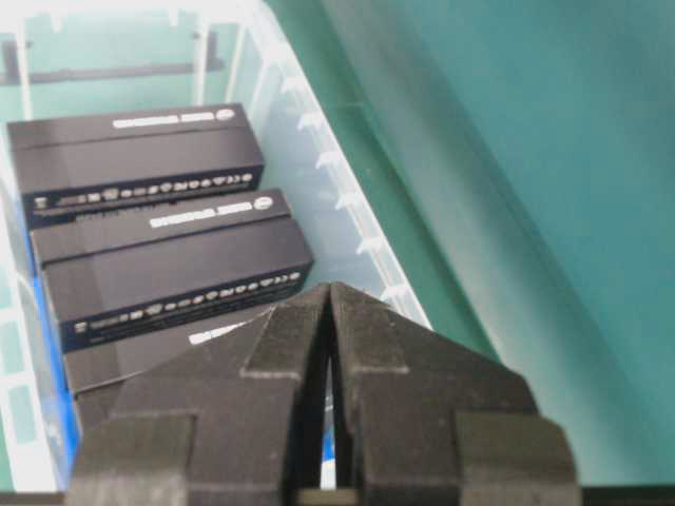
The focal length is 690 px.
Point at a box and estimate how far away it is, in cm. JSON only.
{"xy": [111, 295], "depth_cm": 34.7}
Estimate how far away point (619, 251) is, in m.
0.47
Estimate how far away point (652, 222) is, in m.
0.45
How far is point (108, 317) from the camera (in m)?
0.35
